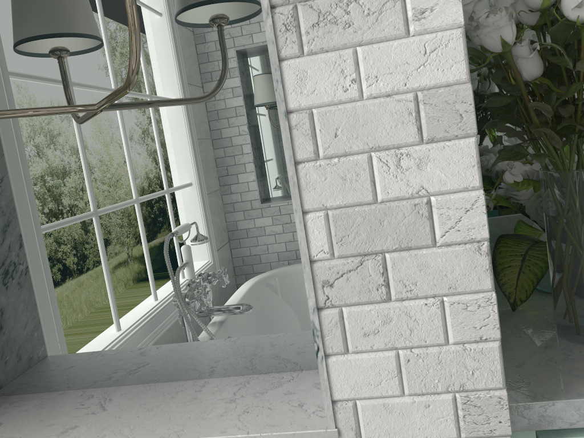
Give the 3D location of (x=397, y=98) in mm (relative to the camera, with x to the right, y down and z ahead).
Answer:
(132, -124, 635)

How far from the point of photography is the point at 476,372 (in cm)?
67

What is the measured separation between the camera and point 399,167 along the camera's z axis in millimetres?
645

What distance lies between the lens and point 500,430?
67 centimetres

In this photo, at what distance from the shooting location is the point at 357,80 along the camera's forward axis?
25.2 inches

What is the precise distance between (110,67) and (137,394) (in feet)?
1.90

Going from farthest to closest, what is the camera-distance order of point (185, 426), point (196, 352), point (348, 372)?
1. point (196, 352)
2. point (185, 426)
3. point (348, 372)

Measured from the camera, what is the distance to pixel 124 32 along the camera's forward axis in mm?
860

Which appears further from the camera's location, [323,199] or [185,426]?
[185,426]

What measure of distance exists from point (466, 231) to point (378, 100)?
0.66 feet

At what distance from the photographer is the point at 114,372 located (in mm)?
947

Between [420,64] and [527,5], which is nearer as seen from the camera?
[420,64]

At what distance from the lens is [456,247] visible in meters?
0.65

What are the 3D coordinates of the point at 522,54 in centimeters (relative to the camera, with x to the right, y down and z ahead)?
(35, -22, 77)

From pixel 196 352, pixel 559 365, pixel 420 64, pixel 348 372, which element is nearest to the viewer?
pixel 420 64

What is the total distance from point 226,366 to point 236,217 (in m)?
0.28

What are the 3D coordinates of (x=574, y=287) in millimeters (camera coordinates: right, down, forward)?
(484, 154, 866)

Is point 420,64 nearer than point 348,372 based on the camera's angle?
Yes

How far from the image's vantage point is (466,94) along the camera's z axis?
0.62 metres

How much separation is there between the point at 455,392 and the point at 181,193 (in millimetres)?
533

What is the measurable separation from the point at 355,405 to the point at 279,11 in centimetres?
54

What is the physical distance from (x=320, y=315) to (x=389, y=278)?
0.34 feet

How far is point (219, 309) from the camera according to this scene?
0.90m
